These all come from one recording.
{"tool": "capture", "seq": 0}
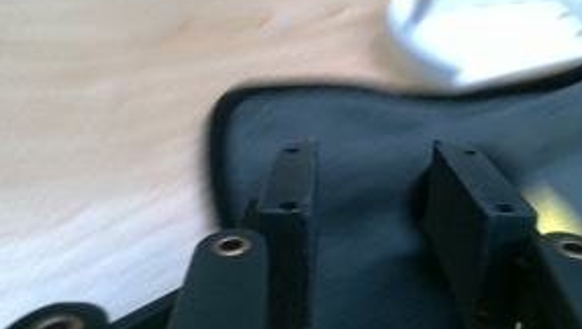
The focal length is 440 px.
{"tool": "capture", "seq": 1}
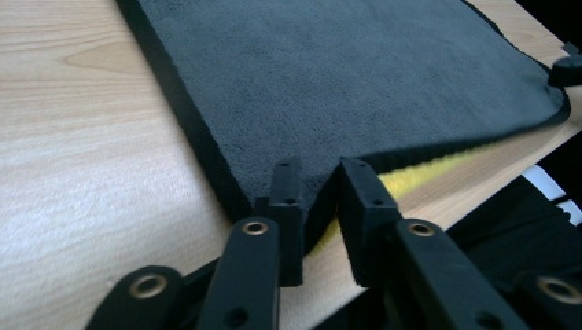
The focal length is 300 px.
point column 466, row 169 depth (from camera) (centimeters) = 19.5
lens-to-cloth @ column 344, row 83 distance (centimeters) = 18.8
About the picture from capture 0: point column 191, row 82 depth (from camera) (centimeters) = 20.7
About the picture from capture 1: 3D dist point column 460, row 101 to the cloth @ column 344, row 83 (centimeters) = 10.1
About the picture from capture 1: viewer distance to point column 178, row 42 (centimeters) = 15.8
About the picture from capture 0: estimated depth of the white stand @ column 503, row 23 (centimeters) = 26.3
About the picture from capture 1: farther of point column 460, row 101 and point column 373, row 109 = point column 460, row 101
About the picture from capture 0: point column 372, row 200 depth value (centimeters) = 18.3
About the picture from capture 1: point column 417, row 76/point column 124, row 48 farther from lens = point column 417, row 76
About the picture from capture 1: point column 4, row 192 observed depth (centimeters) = 9.8
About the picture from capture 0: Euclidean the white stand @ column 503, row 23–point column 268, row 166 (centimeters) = 18.4
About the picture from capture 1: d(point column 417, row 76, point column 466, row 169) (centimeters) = 7.8
